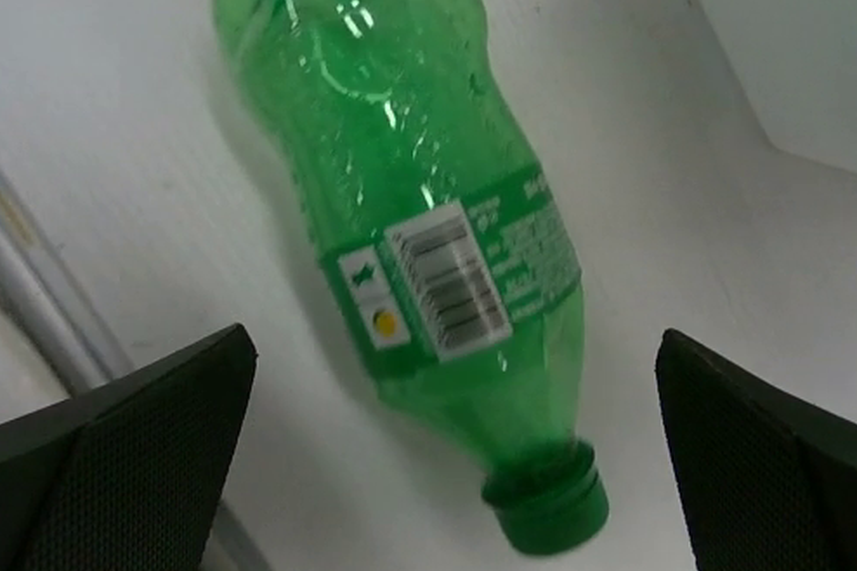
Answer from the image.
**Please say distance from gripper finger tip until the green bottle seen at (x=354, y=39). Answer in cm. Tell me briefly.**
6.8cm.

